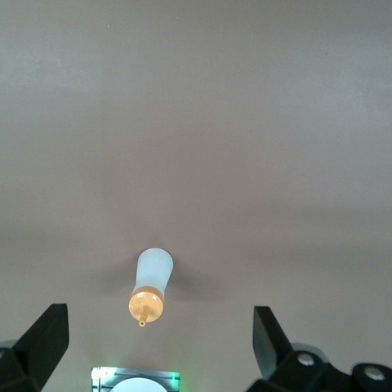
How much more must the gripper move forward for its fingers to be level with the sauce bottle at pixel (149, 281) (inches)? 13.4 in
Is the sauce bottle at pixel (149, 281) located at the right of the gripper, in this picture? no
